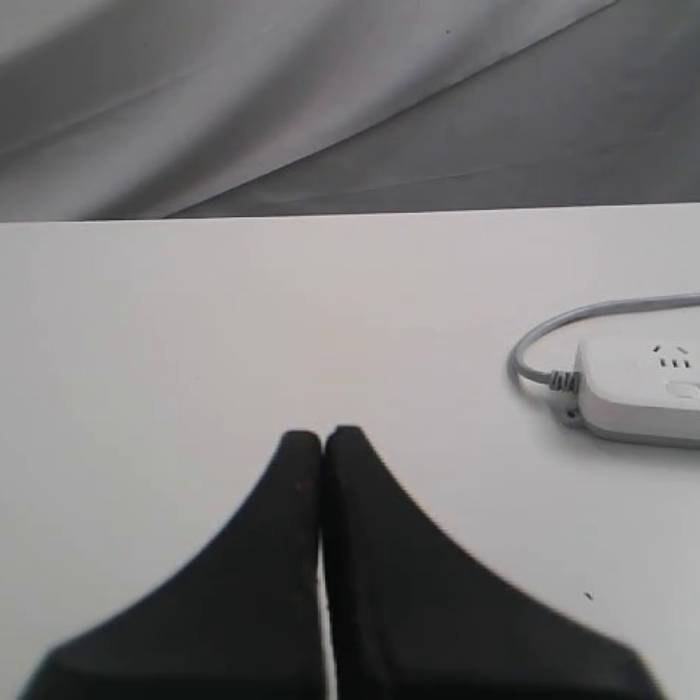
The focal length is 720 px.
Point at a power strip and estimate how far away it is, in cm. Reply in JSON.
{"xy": [659, 393], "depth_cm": 37.8}
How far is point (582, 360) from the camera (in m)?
0.401
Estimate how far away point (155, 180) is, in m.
1.108
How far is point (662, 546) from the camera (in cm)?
33.3
